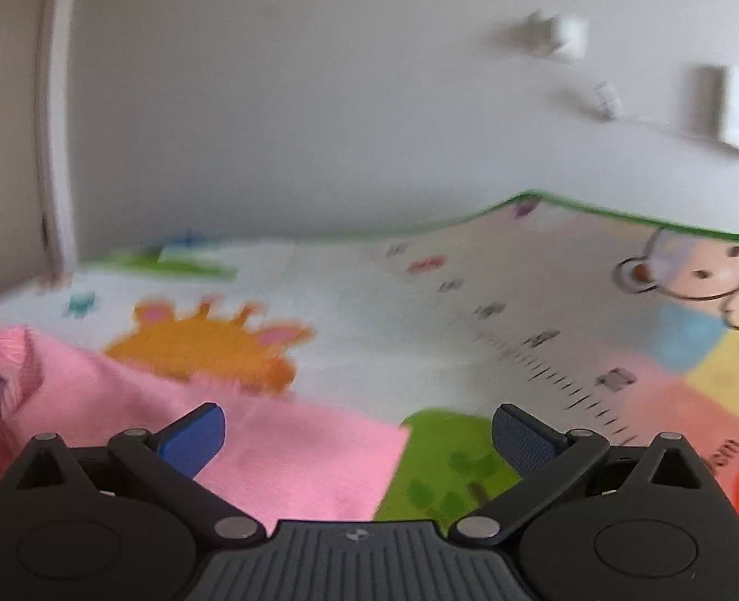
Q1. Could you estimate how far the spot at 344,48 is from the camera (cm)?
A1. 70.7 cm

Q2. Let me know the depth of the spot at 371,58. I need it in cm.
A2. 70.1 cm

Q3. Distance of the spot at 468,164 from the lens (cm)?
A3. 72.7 cm

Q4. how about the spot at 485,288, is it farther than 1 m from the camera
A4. no

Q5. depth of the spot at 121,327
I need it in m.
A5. 0.311 m

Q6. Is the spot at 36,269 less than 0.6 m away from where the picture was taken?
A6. no

